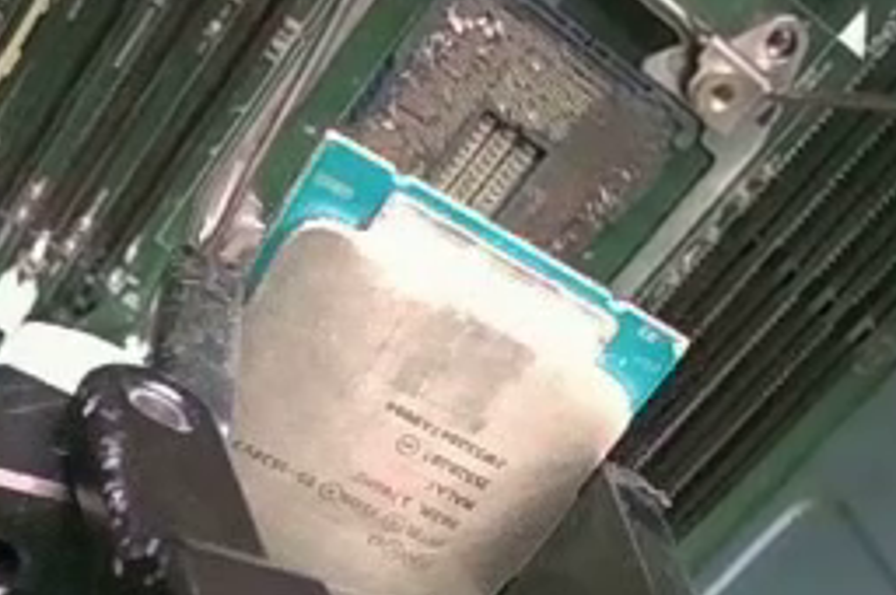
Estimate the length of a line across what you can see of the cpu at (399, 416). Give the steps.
True size ≈ 4.2 cm
Endpoints: (240, 319), (562, 516)
Size in the image = √((562 - 240)² + (516 - 319)²) = 377 px
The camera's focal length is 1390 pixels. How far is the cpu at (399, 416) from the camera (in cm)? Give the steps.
Distance from the camera = focal length · true size / size in the image = 1390 · 4.2 / 377 = 15.5 cm
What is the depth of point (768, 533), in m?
0.283
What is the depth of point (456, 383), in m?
0.143
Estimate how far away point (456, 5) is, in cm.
22.9
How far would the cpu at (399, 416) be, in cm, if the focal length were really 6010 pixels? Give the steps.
Distance from the camera = focal length · true size / size in the image = 6010 · 4.2 / 377 = 67.0 cm
